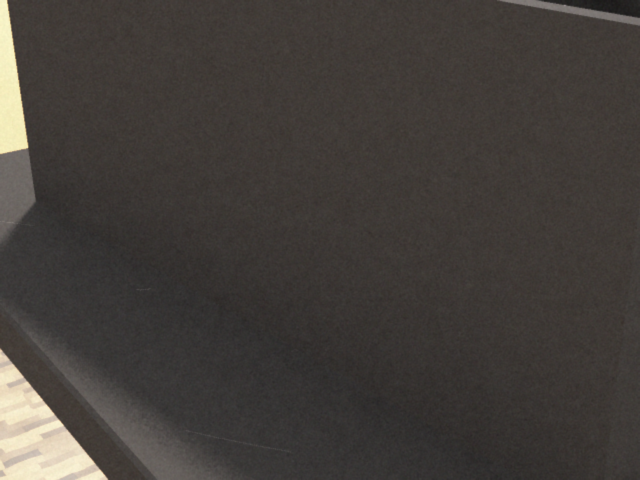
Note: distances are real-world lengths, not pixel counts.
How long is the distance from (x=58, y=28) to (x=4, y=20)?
142.5 centimetres

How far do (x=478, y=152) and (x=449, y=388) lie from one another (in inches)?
3.84

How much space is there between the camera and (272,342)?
45.7 centimetres

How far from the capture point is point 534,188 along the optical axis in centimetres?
32.3

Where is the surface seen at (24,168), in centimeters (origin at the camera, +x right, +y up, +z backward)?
(-19.6, 4.8, -66.6)

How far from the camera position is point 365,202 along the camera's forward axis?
38.7cm

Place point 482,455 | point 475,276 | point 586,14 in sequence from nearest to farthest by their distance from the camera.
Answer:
point 586,14
point 475,276
point 482,455

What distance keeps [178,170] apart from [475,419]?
0.192 m

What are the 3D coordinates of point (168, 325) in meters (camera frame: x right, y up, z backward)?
(-0.071, -0.040, -0.473)

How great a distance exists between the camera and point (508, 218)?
1.100 ft

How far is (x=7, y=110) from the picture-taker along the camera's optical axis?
1.911m

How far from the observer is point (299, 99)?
0.398 m

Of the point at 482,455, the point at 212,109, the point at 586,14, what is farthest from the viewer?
the point at 212,109

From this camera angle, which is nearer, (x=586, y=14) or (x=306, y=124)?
(x=586, y=14)

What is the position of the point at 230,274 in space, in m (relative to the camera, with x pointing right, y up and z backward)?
(-0.042, -0.016, -0.474)

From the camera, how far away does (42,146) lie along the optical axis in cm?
58.5

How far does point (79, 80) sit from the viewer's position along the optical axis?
20.78 inches

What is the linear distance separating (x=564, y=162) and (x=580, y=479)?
0.371 ft

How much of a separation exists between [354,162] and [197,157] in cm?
10.7

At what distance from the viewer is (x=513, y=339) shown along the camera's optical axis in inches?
13.77

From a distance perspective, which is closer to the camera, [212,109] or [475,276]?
[475,276]

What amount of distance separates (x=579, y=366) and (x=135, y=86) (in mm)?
262
